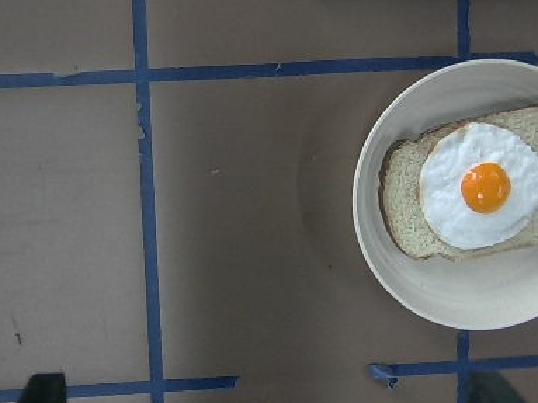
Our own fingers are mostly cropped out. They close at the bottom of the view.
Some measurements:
Aligning the claw with the bread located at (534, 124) in the end effector's frame takes 223 mm right and 44 mm up.
To be level with the plate located at (500, 289), the gripper must still advance 332 mm.
To be level with the bread, the gripper must still advance 324 mm.
With respect to the fingers, the plate located at (500, 289) is located on the right.
